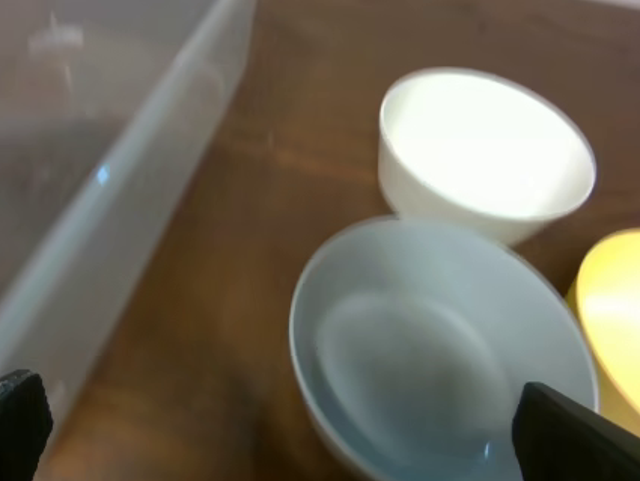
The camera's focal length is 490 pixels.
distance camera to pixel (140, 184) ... 19.6 centimetres
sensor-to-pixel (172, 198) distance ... 26.4 centimetres
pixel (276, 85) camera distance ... 36.0 centimetres
